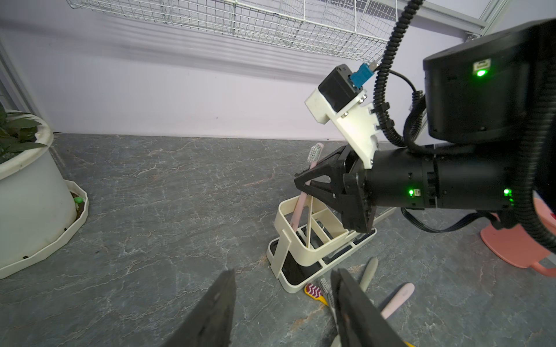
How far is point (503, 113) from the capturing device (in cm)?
12.0

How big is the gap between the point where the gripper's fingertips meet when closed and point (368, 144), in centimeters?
14.7

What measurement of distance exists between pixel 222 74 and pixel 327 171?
43.7 centimetres

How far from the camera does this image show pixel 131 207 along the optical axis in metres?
0.354

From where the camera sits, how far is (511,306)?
356mm

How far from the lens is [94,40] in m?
0.411

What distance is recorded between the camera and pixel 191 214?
366 millimetres

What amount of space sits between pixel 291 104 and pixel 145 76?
0.389 metres

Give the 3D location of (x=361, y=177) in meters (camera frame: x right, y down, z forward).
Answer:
(0.076, 0.005, 0.182)

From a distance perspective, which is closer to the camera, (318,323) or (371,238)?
(318,323)

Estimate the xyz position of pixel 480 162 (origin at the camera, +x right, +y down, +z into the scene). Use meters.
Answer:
(0.142, -0.006, 0.138)

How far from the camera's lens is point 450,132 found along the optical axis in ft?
0.451

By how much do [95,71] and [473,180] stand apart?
66.9 centimetres

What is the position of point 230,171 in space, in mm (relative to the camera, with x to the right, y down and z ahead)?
(-120, 1, 474)

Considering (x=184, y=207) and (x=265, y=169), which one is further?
(x=265, y=169)

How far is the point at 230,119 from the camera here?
1.924 ft

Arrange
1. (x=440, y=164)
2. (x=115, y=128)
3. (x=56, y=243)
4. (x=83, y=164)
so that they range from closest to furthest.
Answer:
(x=440, y=164) < (x=56, y=243) < (x=83, y=164) < (x=115, y=128)

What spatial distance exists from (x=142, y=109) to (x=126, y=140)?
8.7 cm

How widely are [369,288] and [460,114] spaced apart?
0.299 m

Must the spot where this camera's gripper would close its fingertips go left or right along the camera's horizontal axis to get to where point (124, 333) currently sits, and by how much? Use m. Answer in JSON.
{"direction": "left", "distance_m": 0.186}

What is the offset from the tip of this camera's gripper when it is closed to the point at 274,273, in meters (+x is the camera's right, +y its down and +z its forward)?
(-0.010, 0.104, 0.218)

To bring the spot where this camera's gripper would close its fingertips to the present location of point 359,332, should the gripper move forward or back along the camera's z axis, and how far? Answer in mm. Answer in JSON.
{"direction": "back", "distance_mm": 26}

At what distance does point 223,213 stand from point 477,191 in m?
0.356

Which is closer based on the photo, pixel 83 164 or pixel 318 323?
pixel 318 323

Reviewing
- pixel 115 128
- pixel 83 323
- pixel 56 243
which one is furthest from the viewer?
pixel 115 128

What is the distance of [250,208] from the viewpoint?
403 mm

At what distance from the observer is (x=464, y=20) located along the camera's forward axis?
562mm
